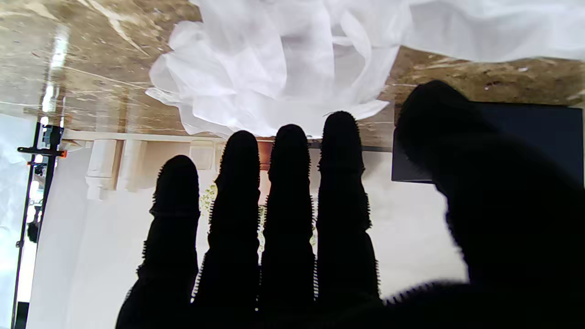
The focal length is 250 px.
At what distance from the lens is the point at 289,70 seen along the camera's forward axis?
15.8 cm

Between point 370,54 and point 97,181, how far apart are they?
842mm

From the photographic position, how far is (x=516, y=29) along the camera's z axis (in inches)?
4.53

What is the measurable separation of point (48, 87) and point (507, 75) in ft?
1.434

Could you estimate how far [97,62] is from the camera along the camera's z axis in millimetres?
206

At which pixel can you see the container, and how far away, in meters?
(526, 136), 0.220 meters

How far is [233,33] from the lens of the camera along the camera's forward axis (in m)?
0.121

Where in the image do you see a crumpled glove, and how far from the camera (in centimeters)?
(283, 69), 13.9 centimeters

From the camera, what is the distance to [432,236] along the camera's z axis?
0.589 metres

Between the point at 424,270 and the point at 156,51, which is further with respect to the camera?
the point at 424,270

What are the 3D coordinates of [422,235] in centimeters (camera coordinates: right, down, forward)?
(33.0, 17.2, 59.3)

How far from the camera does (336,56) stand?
153 millimetres

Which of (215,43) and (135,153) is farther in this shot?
(135,153)

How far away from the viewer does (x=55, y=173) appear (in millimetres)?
759

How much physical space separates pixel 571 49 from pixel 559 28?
0.80 inches

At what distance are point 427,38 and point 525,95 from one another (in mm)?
155

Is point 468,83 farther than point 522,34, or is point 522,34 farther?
point 468,83

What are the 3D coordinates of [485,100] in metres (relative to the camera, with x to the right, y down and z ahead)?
(0.184, -0.058, 0.226)

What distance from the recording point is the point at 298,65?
156 mm
